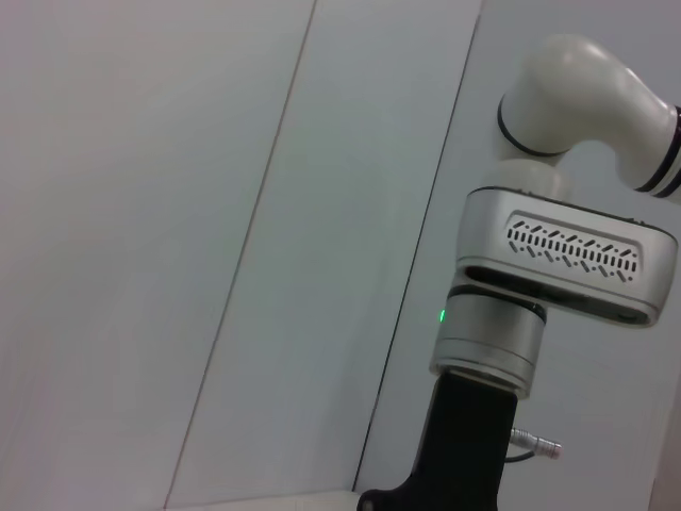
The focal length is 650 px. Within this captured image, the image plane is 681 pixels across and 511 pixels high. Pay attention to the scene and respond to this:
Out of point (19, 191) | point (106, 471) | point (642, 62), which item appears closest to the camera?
point (19, 191)

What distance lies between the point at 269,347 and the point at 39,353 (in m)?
0.270

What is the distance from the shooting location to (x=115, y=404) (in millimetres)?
570

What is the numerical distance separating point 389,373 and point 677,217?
43.0 cm

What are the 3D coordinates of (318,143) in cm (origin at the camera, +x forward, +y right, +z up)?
(71.1, -1.6, 12.7)

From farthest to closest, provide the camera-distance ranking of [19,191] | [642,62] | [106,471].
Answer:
[642,62] → [106,471] → [19,191]

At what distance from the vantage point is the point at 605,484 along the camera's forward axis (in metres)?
0.806

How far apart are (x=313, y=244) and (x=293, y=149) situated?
4.65 inches

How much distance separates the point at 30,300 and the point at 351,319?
1.456 feet

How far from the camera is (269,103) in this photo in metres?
0.634

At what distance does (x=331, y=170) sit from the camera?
29.13 inches

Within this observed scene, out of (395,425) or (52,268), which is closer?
(52,268)

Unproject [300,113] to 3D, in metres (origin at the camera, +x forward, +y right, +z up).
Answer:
(0.675, -0.034, 0.151)

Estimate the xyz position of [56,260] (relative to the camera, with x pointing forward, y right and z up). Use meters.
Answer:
(0.494, -0.209, -0.001)

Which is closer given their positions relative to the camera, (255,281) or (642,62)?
(255,281)

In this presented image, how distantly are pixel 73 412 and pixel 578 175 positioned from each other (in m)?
0.683

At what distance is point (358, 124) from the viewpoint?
0.765m

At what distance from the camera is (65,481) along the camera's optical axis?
1.793 feet

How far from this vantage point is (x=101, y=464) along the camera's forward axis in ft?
1.879

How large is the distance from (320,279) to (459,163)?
0.311 meters

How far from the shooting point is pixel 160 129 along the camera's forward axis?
0.538 m

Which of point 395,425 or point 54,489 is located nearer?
point 54,489

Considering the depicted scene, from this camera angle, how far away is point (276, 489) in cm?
79.5
